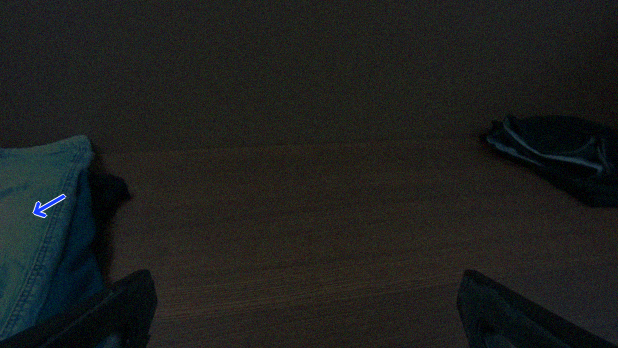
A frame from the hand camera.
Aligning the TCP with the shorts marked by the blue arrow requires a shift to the left.
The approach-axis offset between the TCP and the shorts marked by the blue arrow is 20.1 centimetres.
